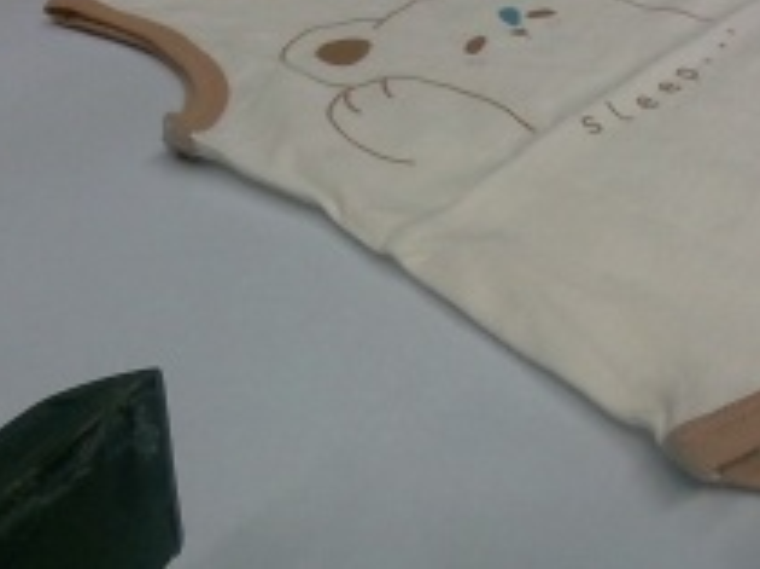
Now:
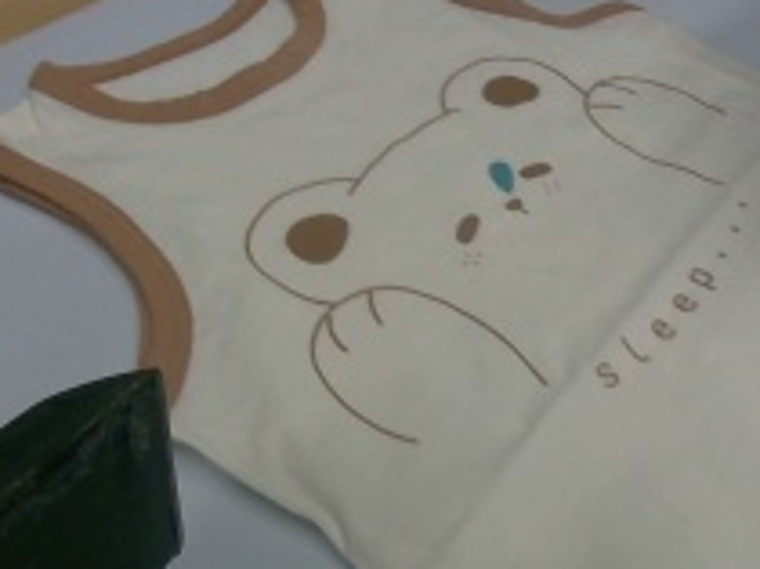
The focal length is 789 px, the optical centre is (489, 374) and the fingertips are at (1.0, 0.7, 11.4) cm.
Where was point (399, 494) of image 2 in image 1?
[392, 190]
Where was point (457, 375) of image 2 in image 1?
[454, 125]
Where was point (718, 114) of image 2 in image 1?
out of view
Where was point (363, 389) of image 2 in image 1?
[370, 133]
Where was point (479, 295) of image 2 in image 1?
[480, 81]
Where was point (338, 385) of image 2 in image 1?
[348, 130]
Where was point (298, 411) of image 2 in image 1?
[312, 142]
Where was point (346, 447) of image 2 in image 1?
[350, 163]
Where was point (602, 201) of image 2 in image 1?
[599, 30]
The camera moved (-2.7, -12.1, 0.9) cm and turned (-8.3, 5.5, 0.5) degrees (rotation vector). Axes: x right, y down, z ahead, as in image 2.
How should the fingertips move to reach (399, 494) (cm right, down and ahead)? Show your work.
Same point in image 1: (392, 190)
Lens distortion: small
Without the rotation = (392, 190) rotated by (8.3, -5.5, -0.5) degrees = (305, 61)
Disparity in y = 61 - 494 = -433 px
Pixels from centre = 61 - 374 = -313 px
Depth = (focal length * move down - pixels from centre * move ahead) / disparity = (789 * (-12.1) - (-313) * 0.9) / (-433) = (-9546.9 - (-281.7)) / (-433) = -9265.2 / (-433) = 21.4 cm
Right of the camera = (x - centre x) * depth / focal length = (399 - 489) * 21.4 / 789 = -2.4 cm
Down from the camera = (y - centre y) * depth / focal length = (494 - 374) * 21.4 / 789 = 3.3 cm
Offset = (right, down, depth) - fingertips = (-2.4, 3.3, 21.4) - (1.0, 0.7, 11.4) = (-3.4, 2.6, 10.0) cm
Is that point where the fingertips would close? no
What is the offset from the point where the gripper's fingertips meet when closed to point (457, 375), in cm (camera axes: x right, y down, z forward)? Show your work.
Same point in image 1: (454, 125)
Lens distortion: small
Without the rotation = (454, 125) rotated by (8.3, -5.5, -0.5) degrees = (370, -10)
Disparity in y = -10 - 375 = -385 px
Pixels from centre = -10 - 374 = -384 px
Depth = (focal length * move down - pixels from centre * move ahead) / disparity = (789 * (-12.1) - (-384) * 0.9) / (-385) = (-9546.9 - (-345.6)) / (-385) = -9201.3 / (-385) = 23.9 cm
Right of the camera = (x - centre x) * depth / focal length = (457 - 489) * 23.9 / 789 = -1.0 cm
Down from the camera = (y - centre y) * depth / focal length = (375 - 374) * 23.9 / 789 = 0.0 cm
Offset = (right, down, depth) - fingertips = (-1.0, 0.0, 23.9) - (1.0, 0.7, 11.4) = (-2.0, -0.7, 12.5) cm
Is that point where the fingertips would close? no
